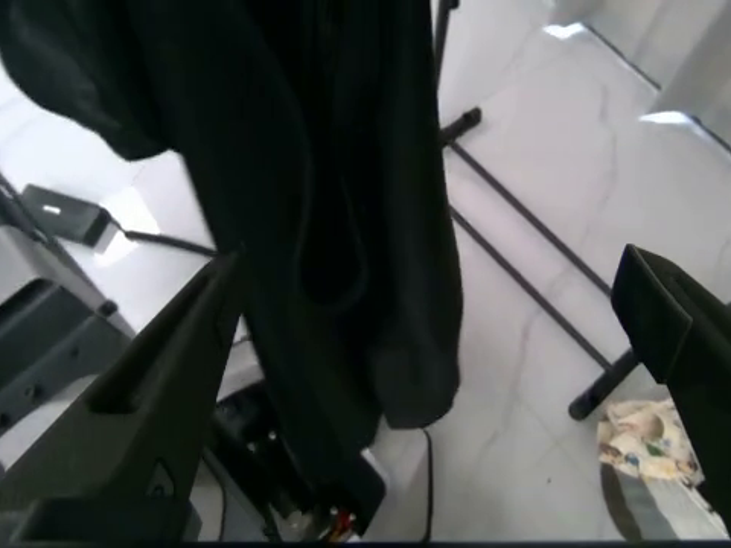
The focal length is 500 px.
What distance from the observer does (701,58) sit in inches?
45.89

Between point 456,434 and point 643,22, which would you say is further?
point 643,22

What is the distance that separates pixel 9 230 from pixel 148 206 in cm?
96.4

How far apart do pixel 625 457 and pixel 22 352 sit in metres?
0.665

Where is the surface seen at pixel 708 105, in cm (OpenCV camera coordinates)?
(92.7, -45.5, 126.0)

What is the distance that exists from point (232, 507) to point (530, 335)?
0.932 meters

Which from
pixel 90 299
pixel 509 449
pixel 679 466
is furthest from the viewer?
pixel 509 449

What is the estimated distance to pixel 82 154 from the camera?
130.4 cm

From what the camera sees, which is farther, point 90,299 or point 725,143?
point 725,143

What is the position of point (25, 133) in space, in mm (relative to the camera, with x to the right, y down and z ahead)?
(-885, -368, 1329)

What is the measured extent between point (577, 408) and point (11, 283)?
3.358 feet

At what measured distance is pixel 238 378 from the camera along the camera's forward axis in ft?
2.696

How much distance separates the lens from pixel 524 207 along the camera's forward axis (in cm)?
123.2

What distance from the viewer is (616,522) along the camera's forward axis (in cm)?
93.3

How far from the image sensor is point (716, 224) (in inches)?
47.32

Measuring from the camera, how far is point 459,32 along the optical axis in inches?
57.21

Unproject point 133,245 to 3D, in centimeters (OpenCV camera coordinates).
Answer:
(-55.2, -6.7, 120.9)

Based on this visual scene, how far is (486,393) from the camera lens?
1.064 meters

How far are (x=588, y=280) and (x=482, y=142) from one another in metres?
0.461

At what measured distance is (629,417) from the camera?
59.9 cm

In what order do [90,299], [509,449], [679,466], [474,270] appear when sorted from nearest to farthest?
[90,299] < [679,466] < [509,449] < [474,270]

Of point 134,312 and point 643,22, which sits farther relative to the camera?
point 643,22

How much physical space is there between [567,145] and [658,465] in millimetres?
943
